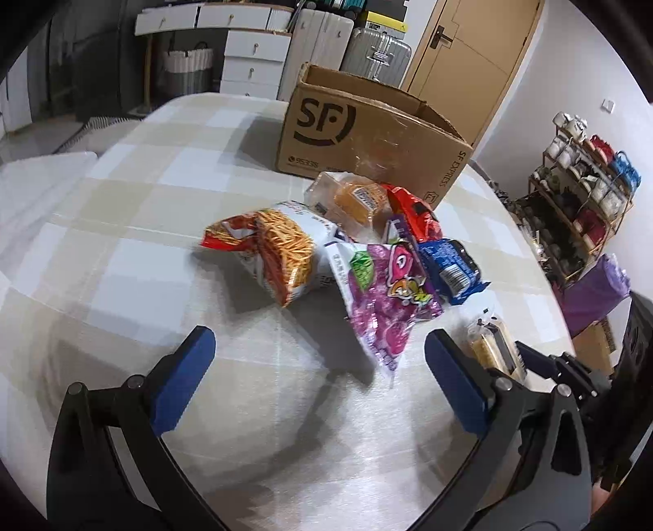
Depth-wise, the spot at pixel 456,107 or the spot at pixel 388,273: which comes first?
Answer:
The closer one is the spot at pixel 388,273.
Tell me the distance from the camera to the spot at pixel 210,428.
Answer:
Approximately 10.4 centimeters.
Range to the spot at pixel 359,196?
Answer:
16.7 centimeters.
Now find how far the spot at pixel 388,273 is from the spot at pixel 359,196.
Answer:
They're about 5.5 centimeters apart.
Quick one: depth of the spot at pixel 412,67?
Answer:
About 154.2 centimeters.
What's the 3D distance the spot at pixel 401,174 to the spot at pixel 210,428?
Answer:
Estimated: 28.3 centimeters.
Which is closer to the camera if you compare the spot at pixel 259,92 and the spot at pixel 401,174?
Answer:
The spot at pixel 401,174 is nearer the lens.
